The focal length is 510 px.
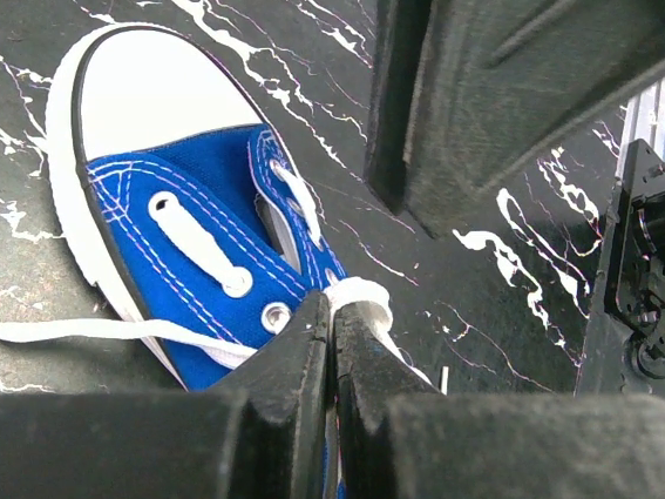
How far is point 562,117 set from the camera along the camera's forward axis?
0.103 metres

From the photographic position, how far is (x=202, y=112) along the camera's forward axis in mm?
179

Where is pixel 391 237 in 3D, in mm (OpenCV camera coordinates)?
(31, -6, 265)

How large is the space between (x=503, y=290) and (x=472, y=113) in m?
0.221

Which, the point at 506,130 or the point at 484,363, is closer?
the point at 506,130

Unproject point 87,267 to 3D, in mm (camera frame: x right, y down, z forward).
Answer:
(-82, 6, 170)

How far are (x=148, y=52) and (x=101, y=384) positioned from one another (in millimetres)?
116

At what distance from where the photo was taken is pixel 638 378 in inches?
13.63

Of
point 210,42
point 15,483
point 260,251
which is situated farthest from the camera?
point 210,42

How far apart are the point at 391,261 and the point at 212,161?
11.8 cm

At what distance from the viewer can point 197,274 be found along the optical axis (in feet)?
0.511

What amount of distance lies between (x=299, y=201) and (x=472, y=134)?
0.300ft

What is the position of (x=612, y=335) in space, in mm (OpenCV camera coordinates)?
(195, 59, 348)

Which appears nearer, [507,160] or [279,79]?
[507,160]

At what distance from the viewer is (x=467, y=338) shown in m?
0.271

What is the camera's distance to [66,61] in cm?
17.3

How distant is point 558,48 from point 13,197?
0.577 ft

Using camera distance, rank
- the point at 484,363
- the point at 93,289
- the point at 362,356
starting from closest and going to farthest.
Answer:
the point at 362,356 → the point at 93,289 → the point at 484,363

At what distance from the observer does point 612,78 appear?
0.332 ft

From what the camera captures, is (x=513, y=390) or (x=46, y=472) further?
(x=513, y=390)

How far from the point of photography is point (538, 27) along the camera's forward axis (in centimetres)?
9.3

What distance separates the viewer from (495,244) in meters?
0.309

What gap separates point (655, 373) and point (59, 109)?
39.0 cm
